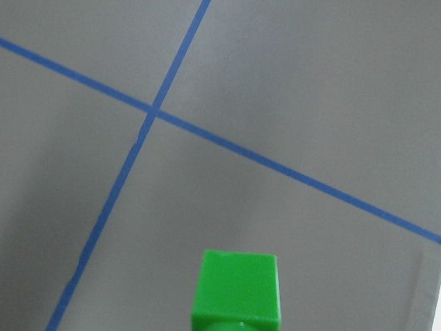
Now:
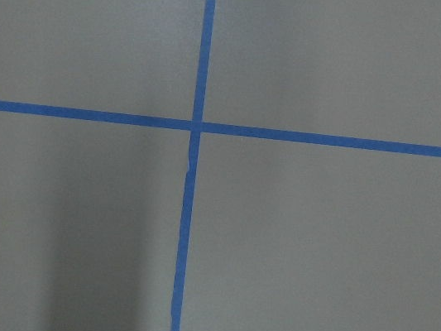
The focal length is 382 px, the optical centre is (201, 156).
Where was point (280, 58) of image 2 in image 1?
[236, 82]
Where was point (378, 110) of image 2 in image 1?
[300, 146]
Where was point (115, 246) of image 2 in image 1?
[49, 184]
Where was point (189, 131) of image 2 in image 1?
[146, 113]
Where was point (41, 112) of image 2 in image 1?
[28, 56]
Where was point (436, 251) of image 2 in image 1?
[317, 273]
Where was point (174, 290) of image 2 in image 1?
[87, 238]
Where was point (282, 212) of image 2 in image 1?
[201, 201]
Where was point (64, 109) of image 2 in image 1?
[48, 60]
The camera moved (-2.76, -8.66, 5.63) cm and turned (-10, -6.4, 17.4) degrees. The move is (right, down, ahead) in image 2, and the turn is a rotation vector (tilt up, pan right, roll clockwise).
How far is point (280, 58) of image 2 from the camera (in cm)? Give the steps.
In image 1: (236, 82)
Lens distortion: small
Without the rotation = (236, 82) rotated by (10, 6.4, -17.4) degrees = (246, -5)
Parallax in y = -5 - 58 = -63 px
Pixels from centre = -5 - 156 = -161 px
Depth = (focal length × move down - pixels from centre × move ahead) / parallax = (382 × (-8.66) - (-161) × 5.63) / (-63) = (-3308.12 - (-906.43)) / (-63) = -2401.69 / (-63) = 38.1 cm
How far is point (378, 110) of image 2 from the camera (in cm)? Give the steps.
In image 1: (300, 146)
Lens distortion: small
Without the rotation = (300, 146) rotated by (10, 6.4, -17.4) degrees = (331, 40)
Parallax in y = 40 - 110 = -70 px
Pixels from centre = 40 - 156 = -116 px
Depth = (focal length × move down - pixels from centre × move ahead) / parallax = (382 × (-8.66) - (-116) × 5.63) / (-70) = (-3308.12 - (-653.08)) / (-70) = -2655.04 / (-70) = 37.9 cm
